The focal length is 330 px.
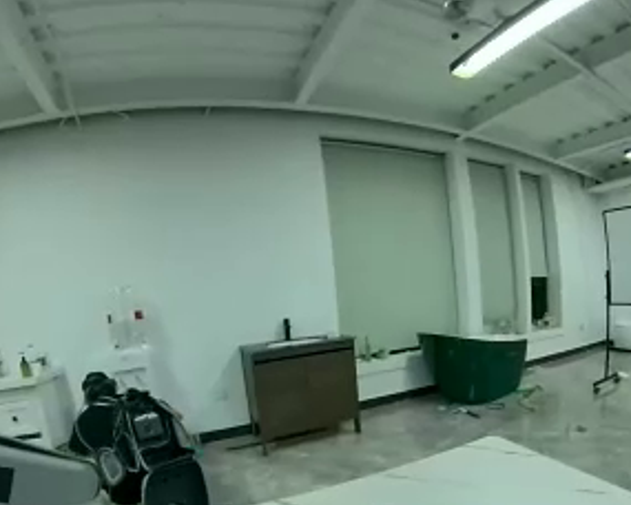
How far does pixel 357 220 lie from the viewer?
3.351 m

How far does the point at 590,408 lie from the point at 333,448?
220.1 centimetres

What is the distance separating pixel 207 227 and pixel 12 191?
5.293 ft

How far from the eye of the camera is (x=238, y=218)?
276.4 centimetres

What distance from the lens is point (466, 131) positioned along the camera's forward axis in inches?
139.07

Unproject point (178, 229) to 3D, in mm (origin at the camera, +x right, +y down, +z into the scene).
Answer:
(-1064, -213, 2576)

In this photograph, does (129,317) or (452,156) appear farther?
(452,156)

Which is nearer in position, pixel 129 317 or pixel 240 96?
pixel 129 317

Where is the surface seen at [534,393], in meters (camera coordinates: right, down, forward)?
(2.154, 1.235, 2.712)

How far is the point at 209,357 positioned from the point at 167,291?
24.11 inches

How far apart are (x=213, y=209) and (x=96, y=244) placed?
3.116 ft

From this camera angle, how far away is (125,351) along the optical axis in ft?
6.634

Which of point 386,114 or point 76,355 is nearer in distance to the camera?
point 76,355

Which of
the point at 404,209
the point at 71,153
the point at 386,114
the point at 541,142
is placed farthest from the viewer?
the point at 541,142

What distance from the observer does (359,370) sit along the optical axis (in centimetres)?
291.0

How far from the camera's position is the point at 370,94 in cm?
320.1

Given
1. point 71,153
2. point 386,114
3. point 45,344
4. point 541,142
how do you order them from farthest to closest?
point 541,142, point 386,114, point 71,153, point 45,344

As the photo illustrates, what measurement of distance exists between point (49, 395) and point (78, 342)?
0.470m

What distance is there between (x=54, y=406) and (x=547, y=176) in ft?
19.446

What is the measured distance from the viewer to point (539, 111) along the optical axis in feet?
10.940

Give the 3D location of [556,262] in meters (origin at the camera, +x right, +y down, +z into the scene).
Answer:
(3.222, -0.031, 4.044)

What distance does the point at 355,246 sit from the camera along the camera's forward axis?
3.290 m

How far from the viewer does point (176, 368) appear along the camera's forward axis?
7.696 ft
